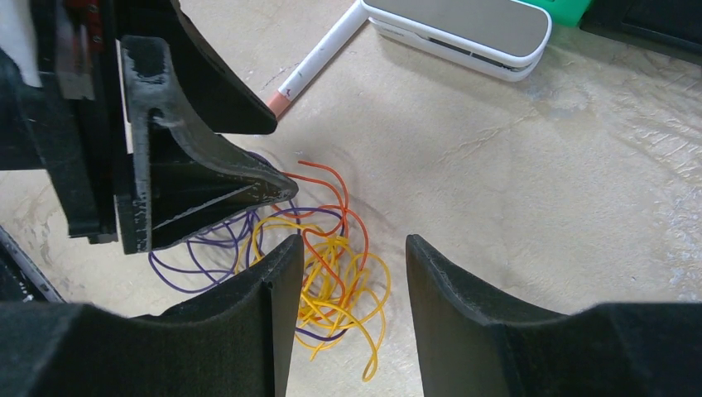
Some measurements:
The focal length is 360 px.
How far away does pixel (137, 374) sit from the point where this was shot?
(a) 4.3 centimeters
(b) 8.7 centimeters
a
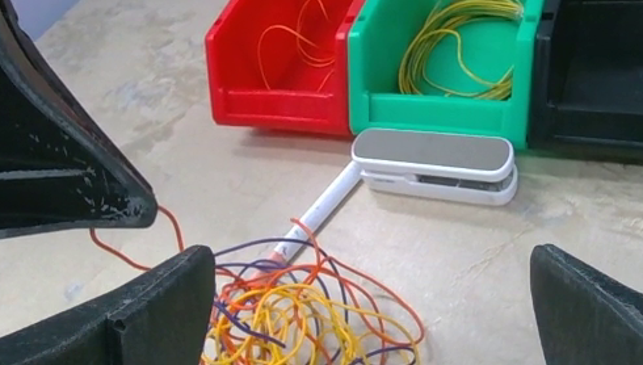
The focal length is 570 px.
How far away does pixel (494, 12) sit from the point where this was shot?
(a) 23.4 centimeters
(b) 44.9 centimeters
b
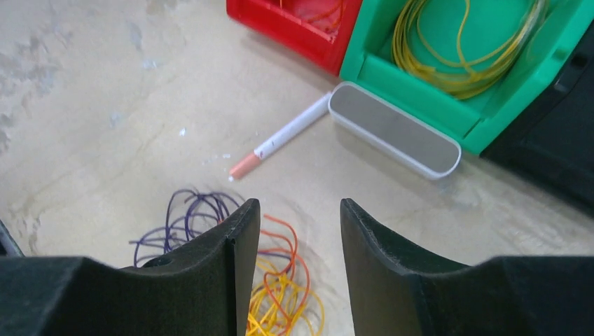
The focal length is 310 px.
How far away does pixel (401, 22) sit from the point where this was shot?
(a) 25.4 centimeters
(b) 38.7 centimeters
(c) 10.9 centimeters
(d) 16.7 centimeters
a
